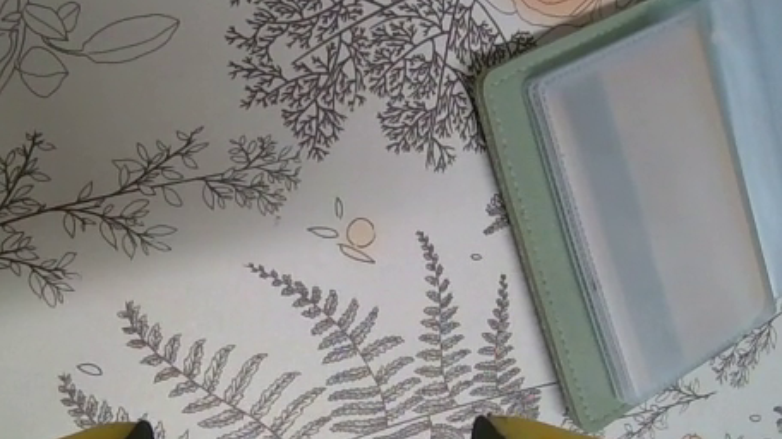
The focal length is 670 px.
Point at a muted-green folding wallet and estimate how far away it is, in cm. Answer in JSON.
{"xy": [666, 141], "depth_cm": 17.8}
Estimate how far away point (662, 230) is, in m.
0.181
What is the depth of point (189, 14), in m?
0.142
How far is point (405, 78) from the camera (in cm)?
16.0
